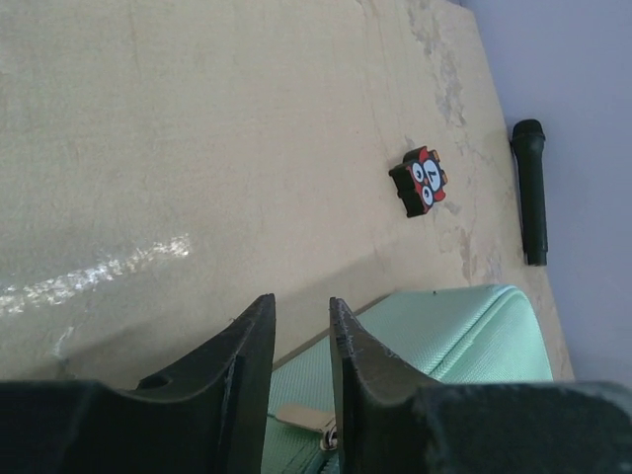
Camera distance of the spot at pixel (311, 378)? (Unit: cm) 19.3
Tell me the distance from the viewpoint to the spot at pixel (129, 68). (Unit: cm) 19.0
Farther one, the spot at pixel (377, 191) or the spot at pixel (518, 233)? spot at pixel (518, 233)
